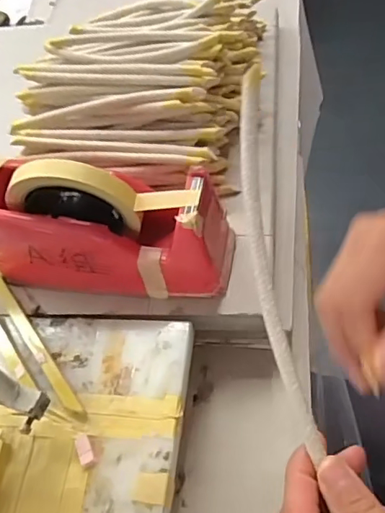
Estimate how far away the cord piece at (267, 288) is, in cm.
26.5
